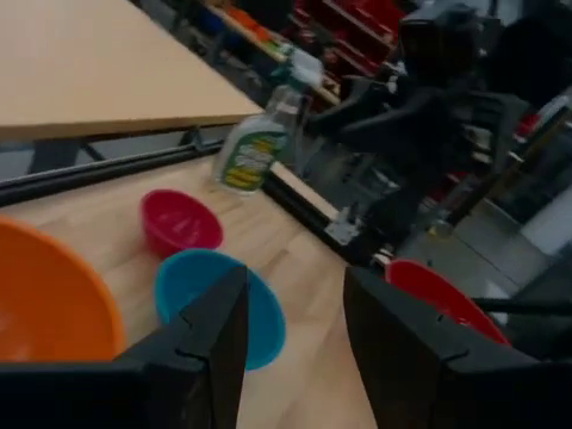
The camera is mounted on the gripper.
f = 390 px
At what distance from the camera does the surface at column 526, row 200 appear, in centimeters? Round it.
458 centimeters or so.
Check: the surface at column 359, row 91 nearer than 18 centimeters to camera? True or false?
false
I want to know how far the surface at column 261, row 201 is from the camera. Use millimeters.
It's roughly 780 millimeters from the lens.
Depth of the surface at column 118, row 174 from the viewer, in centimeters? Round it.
57 centimeters or so.
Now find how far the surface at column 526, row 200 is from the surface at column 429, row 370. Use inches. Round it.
Looks like 209 inches.
